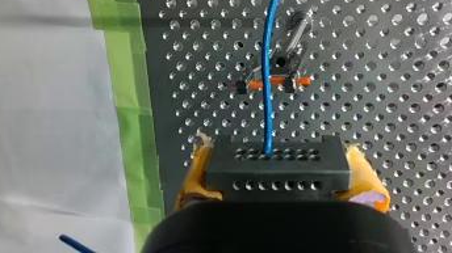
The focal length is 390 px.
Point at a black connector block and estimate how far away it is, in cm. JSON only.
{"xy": [280, 180], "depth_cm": 10.9}
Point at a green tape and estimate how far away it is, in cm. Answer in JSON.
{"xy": [118, 4], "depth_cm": 37.3}
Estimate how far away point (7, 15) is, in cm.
40.4
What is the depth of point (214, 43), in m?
0.371
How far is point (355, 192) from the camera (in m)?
0.111
